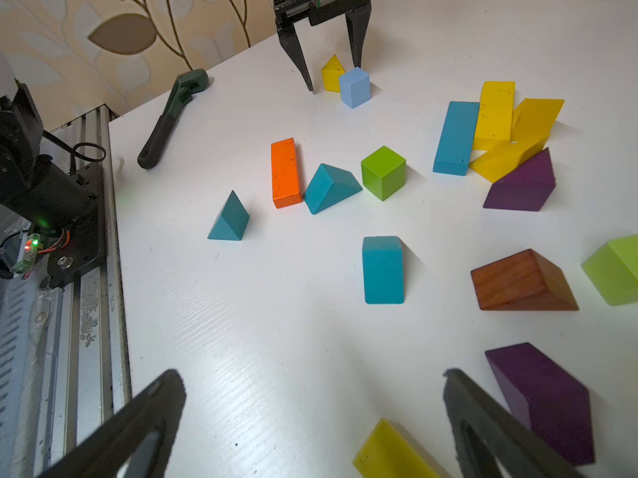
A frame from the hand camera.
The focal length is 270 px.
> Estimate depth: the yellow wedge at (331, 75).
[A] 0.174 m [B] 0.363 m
[B] 0.363 m
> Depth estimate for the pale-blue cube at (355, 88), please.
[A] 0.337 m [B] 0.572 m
[A] 0.337 m
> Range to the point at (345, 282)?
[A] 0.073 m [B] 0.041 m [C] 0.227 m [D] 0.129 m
[C] 0.227 m
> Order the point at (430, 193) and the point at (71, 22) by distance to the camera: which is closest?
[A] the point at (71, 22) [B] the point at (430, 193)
[B] the point at (430, 193)
